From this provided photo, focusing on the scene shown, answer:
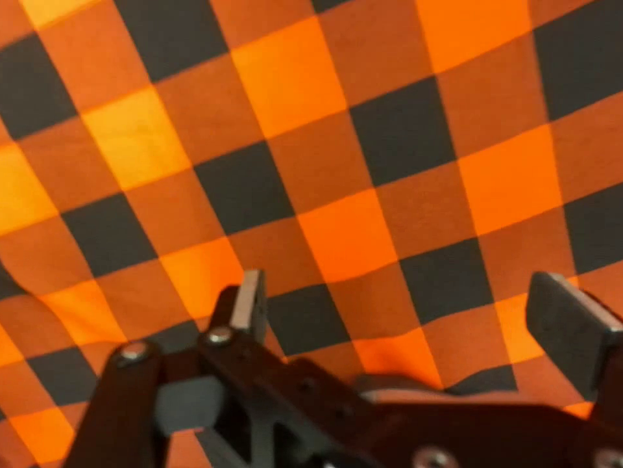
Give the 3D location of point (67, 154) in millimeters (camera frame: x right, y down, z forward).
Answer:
(-130, -43, 253)

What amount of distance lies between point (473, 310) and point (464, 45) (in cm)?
13.5

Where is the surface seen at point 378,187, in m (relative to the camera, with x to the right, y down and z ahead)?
(0.033, -0.023, 0.238)

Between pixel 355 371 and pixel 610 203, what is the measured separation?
16.1 cm

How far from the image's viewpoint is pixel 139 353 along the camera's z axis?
0.106 metres

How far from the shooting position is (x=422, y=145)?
8.94 inches

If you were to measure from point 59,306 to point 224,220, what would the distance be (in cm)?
13.2

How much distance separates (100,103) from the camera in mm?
239

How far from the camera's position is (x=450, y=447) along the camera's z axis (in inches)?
3.29

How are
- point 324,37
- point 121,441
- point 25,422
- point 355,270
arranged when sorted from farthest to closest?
point 25,422, point 355,270, point 324,37, point 121,441

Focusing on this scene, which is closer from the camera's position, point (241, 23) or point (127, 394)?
point (127, 394)

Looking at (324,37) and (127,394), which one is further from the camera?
(324,37)

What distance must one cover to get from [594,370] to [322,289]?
0.154m

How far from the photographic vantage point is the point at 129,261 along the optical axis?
0.906 ft

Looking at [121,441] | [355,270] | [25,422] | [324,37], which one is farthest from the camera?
[25,422]

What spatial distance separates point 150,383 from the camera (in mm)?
99

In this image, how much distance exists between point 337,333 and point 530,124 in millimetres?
148

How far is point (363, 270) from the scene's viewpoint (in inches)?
10.08

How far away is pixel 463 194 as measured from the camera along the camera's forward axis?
23.4cm

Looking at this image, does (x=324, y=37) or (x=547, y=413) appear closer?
(x=547, y=413)

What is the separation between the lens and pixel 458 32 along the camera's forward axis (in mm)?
205

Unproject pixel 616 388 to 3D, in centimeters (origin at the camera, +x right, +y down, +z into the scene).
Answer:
(5.9, 3.0, 9.3)
